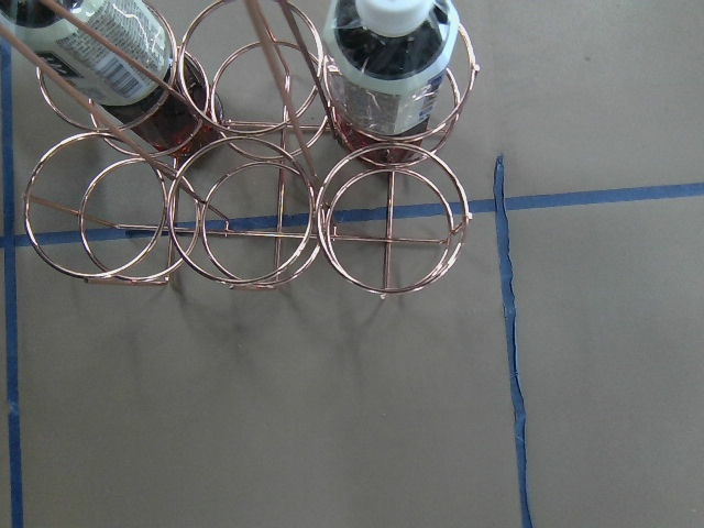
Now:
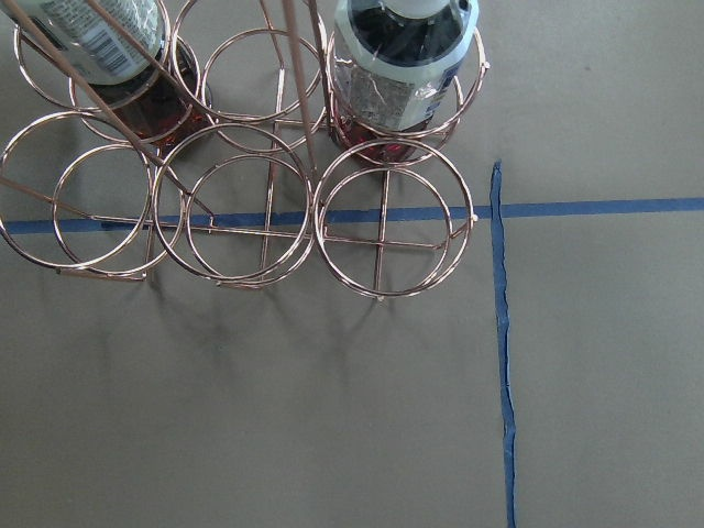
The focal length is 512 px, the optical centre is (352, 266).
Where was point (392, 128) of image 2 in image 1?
[388, 133]
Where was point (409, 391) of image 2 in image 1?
[421, 381]
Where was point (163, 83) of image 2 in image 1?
[173, 100]
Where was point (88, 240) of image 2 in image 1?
[114, 248]
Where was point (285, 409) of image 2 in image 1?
[303, 401]
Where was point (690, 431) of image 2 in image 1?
[700, 414]
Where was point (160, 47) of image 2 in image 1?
[168, 67]
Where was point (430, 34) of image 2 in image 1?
[411, 49]
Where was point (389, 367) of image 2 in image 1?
[401, 359]
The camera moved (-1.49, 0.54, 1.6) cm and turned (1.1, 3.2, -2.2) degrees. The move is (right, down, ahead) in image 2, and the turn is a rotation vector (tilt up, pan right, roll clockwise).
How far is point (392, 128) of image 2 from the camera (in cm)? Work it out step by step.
In image 1: (388, 133)
Lens distortion: small
Corrected for the turn = (388, 133) rotated by (-1.1, -3.2, 2.2) degrees = (364, 145)
Parallax in x = 364 - 392 = -28 px
Pixels from centre = 364 - 352 = 12 px
Depth = (focal length * move right - pixels from centre * move ahead) / parallax = (512 * (-1.49) - 12 * 1.6) / (-28) = (-762.88 - 19.2) / (-28) = -782.08 / (-28) = 27.9 cm
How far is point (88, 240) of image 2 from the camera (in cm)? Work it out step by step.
In image 1: (114, 248)
Lens distortion: small
Corrected for the turn = (114, 248) rotated by (-1.1, -3.2, 2.2) degrees = (79, 248)
Parallax in x = 79 - 88 = -9 px, too small to triangulate
Estimated depth ≈ 38.8 cm
